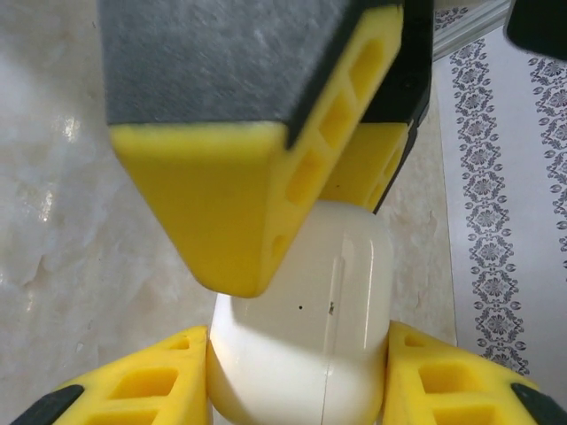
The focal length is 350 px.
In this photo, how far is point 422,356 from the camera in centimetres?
7.3

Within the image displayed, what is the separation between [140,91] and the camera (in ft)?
0.155

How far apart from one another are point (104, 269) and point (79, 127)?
120 mm

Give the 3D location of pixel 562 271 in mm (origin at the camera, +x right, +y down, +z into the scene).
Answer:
(415, 82, 514)

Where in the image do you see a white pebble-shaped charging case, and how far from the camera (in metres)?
(301, 345), 0.077 metres

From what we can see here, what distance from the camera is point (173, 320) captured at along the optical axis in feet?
1.007

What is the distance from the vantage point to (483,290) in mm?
590

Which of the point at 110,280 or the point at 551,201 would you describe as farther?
the point at 551,201

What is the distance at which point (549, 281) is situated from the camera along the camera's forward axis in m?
0.523

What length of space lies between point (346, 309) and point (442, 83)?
0.804 m

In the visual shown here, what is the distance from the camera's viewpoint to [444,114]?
726 mm

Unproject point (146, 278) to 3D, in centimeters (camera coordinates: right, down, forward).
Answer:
(-11.8, 5.4, 30.0)

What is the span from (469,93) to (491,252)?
0.326 m

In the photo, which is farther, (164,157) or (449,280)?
(449,280)

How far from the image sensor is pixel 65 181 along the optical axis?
0.275 meters

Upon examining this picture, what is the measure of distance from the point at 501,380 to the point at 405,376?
0.017 metres

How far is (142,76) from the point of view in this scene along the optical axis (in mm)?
47
